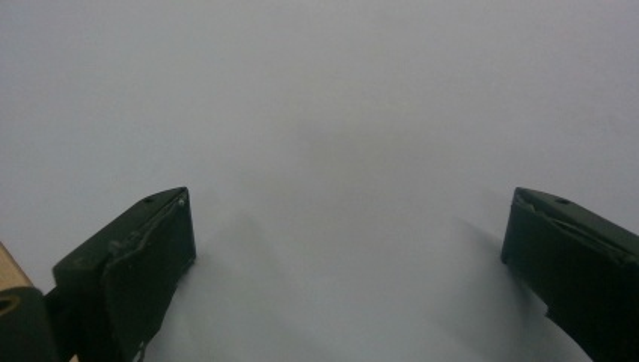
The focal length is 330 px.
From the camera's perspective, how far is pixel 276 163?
12.0cm

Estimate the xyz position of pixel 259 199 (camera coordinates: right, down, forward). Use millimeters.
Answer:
(-20, 7, 111)

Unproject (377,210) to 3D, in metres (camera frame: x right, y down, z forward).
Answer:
(0.019, 0.010, 0.108)

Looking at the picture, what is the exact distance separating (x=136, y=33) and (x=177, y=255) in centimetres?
15.1

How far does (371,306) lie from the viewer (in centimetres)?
9.0

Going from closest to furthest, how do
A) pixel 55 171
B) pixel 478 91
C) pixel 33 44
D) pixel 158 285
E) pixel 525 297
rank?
pixel 158 285, pixel 525 297, pixel 55 171, pixel 478 91, pixel 33 44

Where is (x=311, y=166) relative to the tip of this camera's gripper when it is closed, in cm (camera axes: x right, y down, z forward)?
(-1.2, -1.2, 0.7)

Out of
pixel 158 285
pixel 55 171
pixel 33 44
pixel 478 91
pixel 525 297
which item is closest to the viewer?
pixel 158 285

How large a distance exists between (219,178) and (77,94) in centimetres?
8.6

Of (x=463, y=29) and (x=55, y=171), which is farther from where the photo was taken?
(x=463, y=29)

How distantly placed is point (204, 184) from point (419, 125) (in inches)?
3.36

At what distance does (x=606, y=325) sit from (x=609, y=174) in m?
0.08

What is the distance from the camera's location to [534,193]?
0.08 m

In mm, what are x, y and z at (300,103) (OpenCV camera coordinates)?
(-8, -33, 139)

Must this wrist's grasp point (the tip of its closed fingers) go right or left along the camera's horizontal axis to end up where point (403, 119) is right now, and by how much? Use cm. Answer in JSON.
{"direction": "right", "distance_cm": 2.5}

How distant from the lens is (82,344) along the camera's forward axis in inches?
2.18

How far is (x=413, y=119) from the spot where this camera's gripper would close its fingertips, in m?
0.05

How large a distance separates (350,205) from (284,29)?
0.12 m

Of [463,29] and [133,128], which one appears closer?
[133,128]

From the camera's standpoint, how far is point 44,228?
4.15 inches

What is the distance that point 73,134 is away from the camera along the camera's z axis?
0.13 m

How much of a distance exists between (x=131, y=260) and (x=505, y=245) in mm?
98

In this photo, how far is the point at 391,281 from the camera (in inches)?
3.72

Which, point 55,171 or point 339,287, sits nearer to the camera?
point 339,287

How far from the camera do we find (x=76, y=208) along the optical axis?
0.11 metres

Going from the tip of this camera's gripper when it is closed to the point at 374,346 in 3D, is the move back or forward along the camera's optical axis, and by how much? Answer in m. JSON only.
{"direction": "back", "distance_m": 0.028}

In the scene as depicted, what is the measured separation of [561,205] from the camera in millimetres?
72
